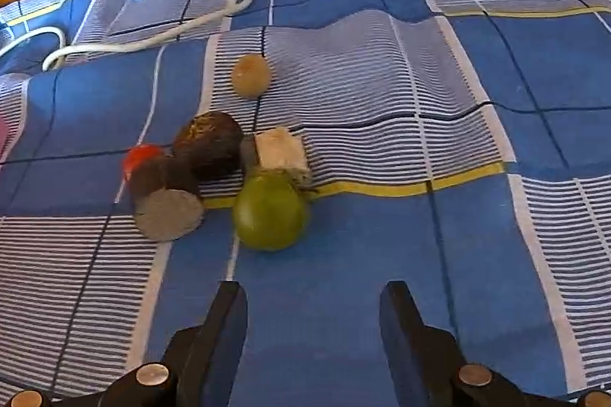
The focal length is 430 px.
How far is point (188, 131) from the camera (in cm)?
22.6
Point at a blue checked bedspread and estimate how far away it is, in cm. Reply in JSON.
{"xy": [600, 176], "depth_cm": 18.3}
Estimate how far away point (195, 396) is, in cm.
7.1
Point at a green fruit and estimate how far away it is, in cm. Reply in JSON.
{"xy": [269, 211], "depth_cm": 17.7}
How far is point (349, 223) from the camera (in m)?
0.19
